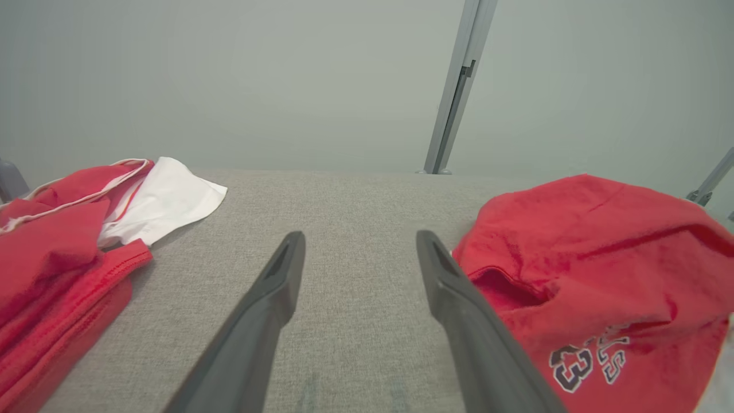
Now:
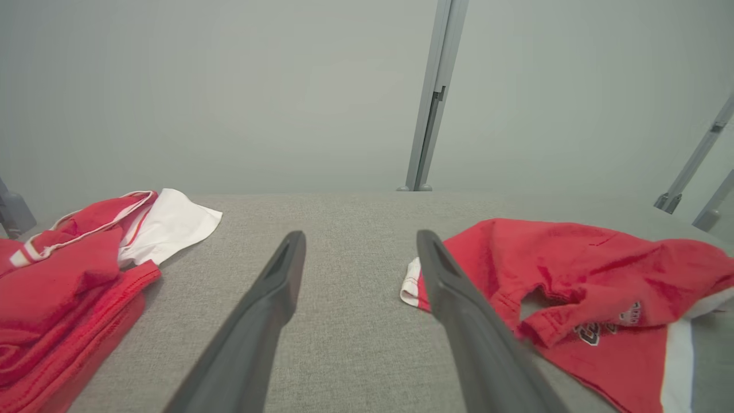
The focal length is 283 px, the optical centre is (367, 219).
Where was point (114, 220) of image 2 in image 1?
[102, 191]
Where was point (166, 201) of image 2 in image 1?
[163, 171]
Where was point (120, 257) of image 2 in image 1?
[104, 234]
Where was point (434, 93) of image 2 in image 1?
[463, 67]
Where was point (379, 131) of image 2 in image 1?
[399, 108]
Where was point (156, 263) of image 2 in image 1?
[146, 243]
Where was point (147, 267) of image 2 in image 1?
[134, 248]
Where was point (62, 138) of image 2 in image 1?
[58, 103]
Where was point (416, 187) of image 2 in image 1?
[435, 170]
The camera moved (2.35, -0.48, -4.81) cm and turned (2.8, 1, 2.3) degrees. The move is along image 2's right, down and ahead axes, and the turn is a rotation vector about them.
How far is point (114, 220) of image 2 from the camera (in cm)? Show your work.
In image 1: (102, 191)
Lens distortion: too large to triangulate
Estimated depth ≈ 29.8 cm
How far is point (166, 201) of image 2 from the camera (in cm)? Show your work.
In image 1: (163, 171)
Lens distortion: small
With the camera's turn undone = (163, 171) rotated by (-2.8, -1, -2.3) degrees = (155, 193)
Disparity in x = 155 - 166 = -11 px
Pixels from centre = 155 - 367 = -212 px
Depth = (focal length * move right - pixels from centre * move ahead) / disparity = (283 * 2.35 - (-212) * (-4.81)) / (-11) = (665.05 - 1019.72) / (-11) = -354.67 / (-11) = 32.2 cm
